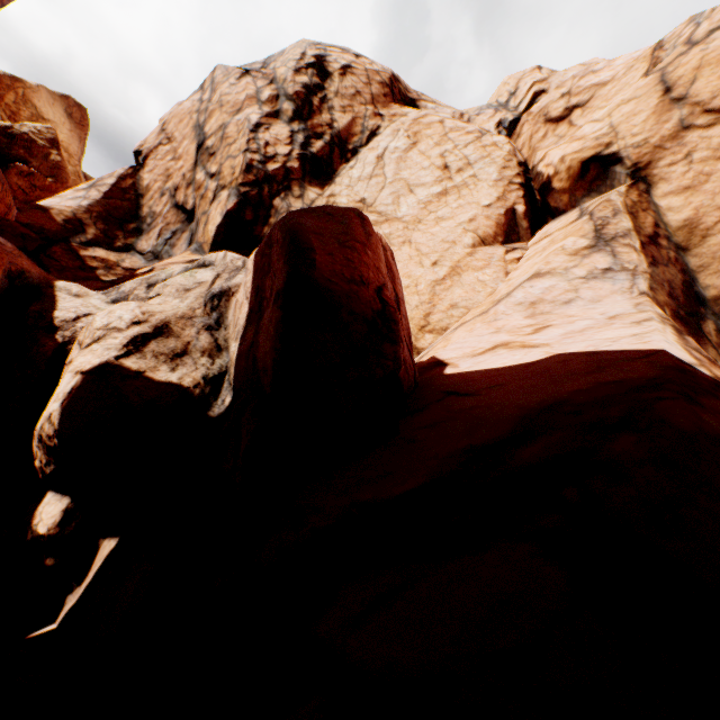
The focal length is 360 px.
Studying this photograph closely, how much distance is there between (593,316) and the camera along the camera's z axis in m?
7.59

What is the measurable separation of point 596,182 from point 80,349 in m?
17.3

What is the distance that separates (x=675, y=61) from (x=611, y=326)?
14.5m

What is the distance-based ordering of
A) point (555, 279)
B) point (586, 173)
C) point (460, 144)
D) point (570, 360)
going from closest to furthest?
point (570, 360), point (555, 279), point (586, 173), point (460, 144)

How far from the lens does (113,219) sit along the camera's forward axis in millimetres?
21203

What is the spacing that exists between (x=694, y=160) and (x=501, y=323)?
32.2 feet

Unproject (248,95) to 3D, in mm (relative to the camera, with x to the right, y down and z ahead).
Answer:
(-6287, -14880, 20219)

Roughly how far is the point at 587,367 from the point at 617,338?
1579mm

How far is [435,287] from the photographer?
12.7 m

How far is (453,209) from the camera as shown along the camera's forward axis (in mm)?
16109

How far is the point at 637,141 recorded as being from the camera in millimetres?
13039

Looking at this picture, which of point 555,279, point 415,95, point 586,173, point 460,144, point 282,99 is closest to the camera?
point 555,279

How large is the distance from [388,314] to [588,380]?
100 inches

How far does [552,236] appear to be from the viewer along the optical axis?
12.9 m

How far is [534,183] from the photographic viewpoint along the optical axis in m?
17.4

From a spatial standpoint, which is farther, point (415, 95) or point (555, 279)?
point (415, 95)

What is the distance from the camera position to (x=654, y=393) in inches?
144

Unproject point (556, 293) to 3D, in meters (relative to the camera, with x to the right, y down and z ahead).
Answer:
(5.21, -1.78, 9.55)

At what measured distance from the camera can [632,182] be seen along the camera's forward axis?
12.2 metres

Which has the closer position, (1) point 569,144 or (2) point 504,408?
(2) point 504,408

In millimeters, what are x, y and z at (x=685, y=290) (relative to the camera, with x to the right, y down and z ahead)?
(9436, -2004, 10430)

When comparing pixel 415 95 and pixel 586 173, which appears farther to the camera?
pixel 415 95

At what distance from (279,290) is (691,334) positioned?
10767 millimetres
